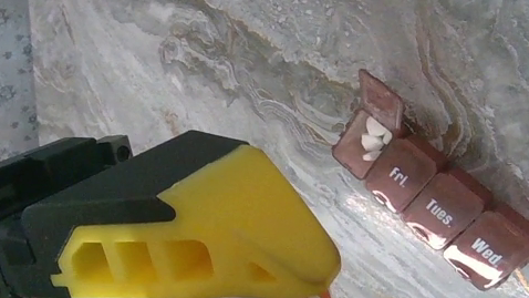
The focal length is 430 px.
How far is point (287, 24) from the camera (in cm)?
29.7
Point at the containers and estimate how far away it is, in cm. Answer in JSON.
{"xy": [439, 205], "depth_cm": 22.9}
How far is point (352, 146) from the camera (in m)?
0.260
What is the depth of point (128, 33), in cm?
43.5
